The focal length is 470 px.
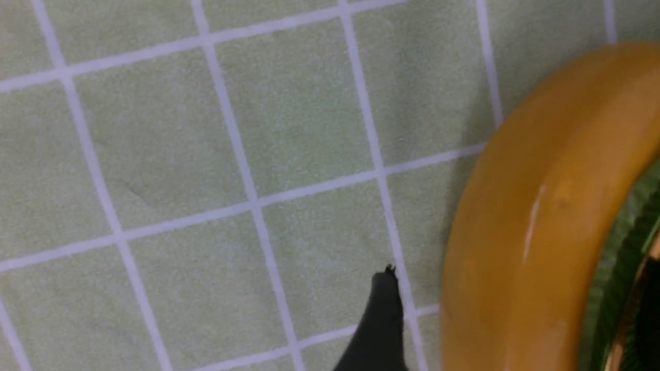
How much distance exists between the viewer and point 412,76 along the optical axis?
0.460ft

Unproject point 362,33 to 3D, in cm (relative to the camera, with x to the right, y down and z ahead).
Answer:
(0.7, -4.7, 13.6)

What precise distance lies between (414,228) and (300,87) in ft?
0.185

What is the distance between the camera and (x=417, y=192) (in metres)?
0.147

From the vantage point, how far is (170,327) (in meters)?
0.146

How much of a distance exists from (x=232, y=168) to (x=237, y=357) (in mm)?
61

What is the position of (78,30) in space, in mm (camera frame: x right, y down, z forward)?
(-71, -44, 127)

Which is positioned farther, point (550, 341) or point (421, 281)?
point (421, 281)

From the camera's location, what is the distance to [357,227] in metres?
0.147

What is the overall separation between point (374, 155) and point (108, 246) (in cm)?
8.3

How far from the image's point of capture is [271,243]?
0.473 ft

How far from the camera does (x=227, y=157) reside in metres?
0.138

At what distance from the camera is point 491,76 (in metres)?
0.143

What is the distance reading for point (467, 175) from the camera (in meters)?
0.148

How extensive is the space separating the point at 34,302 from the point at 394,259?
10.9 cm

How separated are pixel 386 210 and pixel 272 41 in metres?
0.061

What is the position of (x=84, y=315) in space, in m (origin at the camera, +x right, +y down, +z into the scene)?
(-0.077, 0.037, 0.142)

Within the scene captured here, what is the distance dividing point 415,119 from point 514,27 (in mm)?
40

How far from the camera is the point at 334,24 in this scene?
5.29 inches

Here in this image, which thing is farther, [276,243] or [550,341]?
[276,243]
